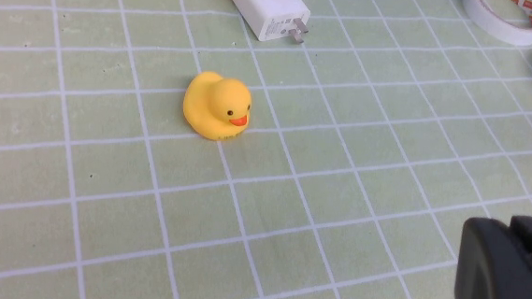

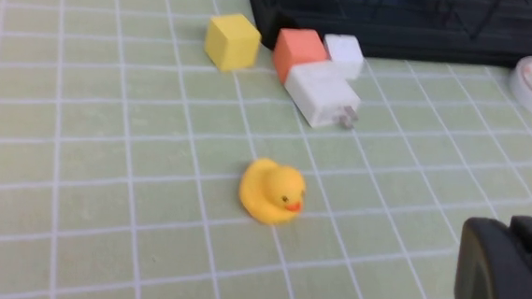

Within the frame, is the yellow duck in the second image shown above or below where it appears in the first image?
below
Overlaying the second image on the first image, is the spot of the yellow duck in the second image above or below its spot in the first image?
below
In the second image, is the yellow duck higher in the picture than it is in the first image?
no
